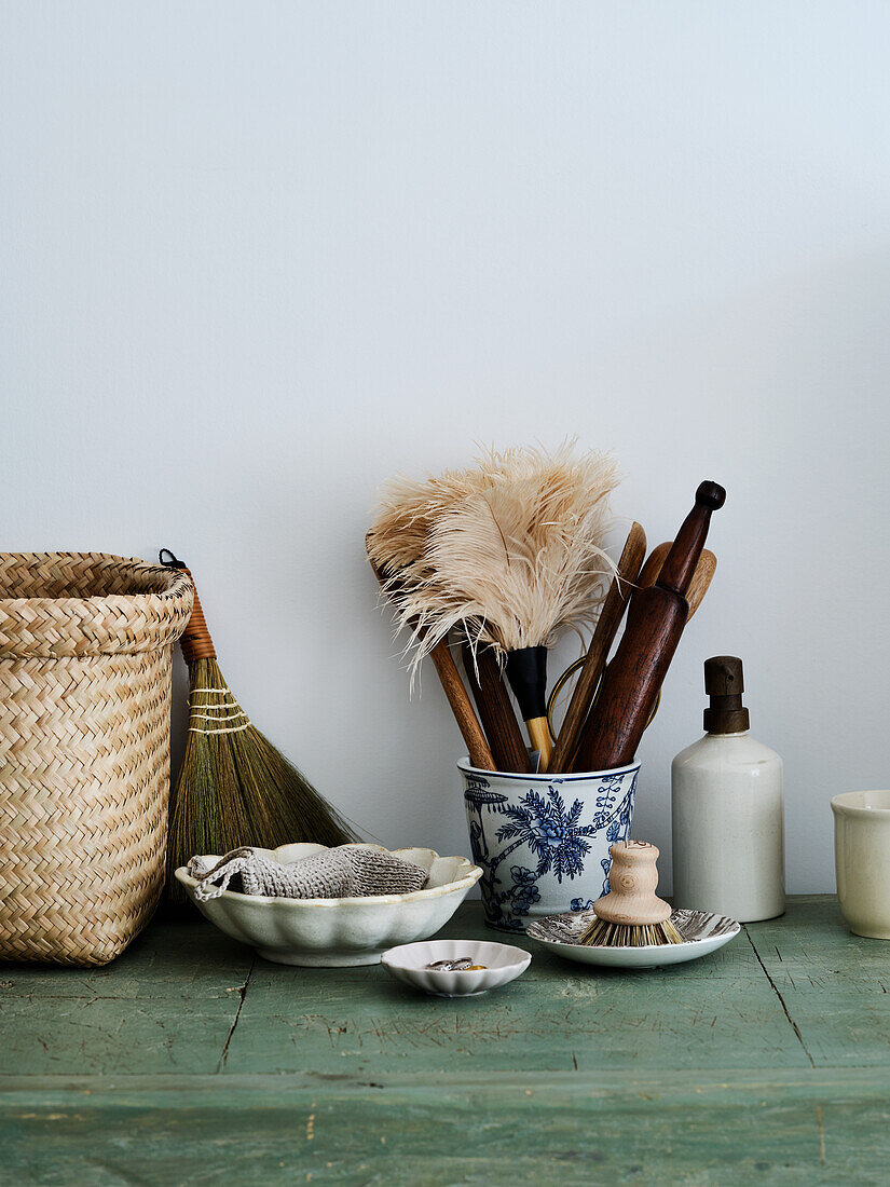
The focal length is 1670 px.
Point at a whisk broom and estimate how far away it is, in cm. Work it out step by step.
Position in the image: (234, 772)
Edges: (161, 554), (260, 845)
Size in the image = √((260 − 161)² + (845 − 554)²) = 307 px
Real size ≈ 23.4 cm
Distance = focal length × real size ÷ size in the image = 1670 × 23.4 ÷ 307 = 127.3 cm
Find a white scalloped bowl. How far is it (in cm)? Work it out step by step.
Position in the image: (340, 915)
Edges: (211, 923), (465, 897)
Size in the image = √((465 − 211)² + (923 − 897)²) = 255 px
Real size ≈ 16.8 cm
Distance = focal length × real size ÷ size in the image = 1670 × 16.8 ÷ 255 = 110.0 cm
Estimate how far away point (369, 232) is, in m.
1.313
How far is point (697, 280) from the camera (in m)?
1.310
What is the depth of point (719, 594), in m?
1.308
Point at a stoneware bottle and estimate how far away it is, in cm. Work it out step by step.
Position in the image: (727, 809)
Edges: (721, 655), (733, 916)
Size in the image = √((733 − 721)² + (916 − 655)²) = 261 px
Real size ≈ 18.8 cm
Distance = focal length × real size ÷ size in the image = 1670 × 18.8 ÷ 261 = 120.3 cm
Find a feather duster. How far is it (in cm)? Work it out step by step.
Position in the image: (500, 558)
Edges: (412, 672), (573, 441)
Size in the image = √((573 − 412)² + (672 − 441)²) = 282 px
Real size ≈ 20.8 cm
Distance = focal length × real size ÷ size in the image = 1670 × 20.8 ÷ 282 = 123.2 cm
